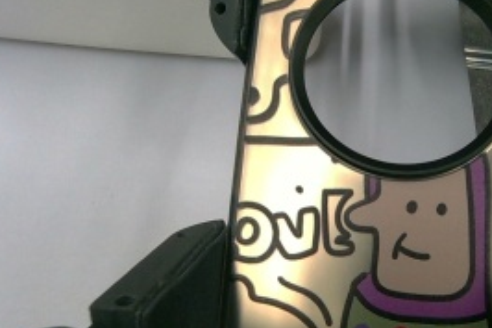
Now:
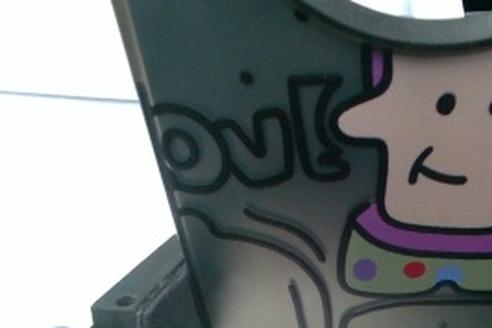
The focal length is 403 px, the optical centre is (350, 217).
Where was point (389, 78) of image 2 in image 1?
moved
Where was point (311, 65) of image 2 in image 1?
moved
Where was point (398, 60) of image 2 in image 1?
moved
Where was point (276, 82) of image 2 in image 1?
moved
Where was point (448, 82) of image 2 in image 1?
moved
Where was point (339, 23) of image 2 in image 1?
moved
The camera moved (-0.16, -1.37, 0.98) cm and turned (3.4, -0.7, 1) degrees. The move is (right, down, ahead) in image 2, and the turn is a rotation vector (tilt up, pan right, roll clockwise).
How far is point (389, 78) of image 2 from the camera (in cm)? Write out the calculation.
Same point in image 1: it moved, so can't triangulate
Depth: about 4.9 cm
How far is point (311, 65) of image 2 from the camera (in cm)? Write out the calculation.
Same point in image 1: it moved, so can't triangulate
Depth: about 4.9 cm
